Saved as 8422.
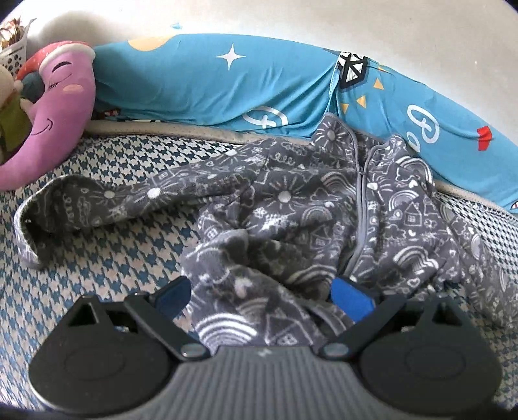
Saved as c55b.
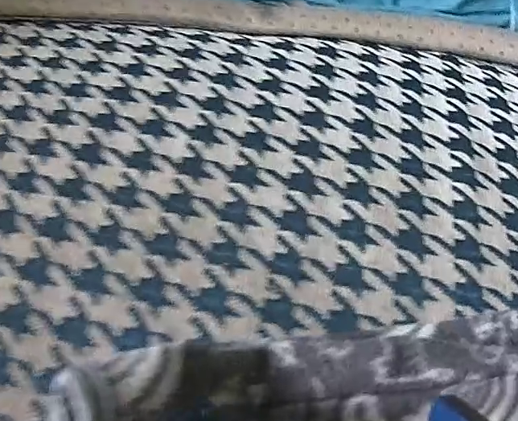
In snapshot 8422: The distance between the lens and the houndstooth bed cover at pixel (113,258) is nine inches.
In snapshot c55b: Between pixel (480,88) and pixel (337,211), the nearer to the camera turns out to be pixel (337,211).
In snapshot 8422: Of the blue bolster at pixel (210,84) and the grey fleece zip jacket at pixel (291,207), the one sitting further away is the blue bolster.
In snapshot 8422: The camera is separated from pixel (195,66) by thirteen inches.
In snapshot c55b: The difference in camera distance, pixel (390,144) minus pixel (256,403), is five inches.
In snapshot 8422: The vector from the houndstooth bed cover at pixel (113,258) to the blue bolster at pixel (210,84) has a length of twelve inches.
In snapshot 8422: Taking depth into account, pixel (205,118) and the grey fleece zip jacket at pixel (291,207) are ten inches apart.
